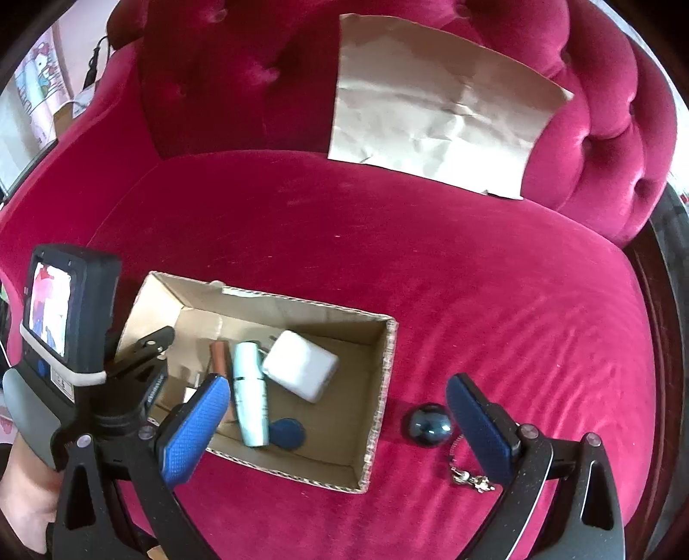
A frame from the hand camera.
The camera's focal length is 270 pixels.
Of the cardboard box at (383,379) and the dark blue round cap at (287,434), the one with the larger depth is the dark blue round cap.
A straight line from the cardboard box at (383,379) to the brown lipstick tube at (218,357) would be 15 cm long.
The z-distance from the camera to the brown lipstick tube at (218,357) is 21 cm.
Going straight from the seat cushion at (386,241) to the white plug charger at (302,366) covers 17 cm.
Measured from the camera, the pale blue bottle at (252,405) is 19 cm away.
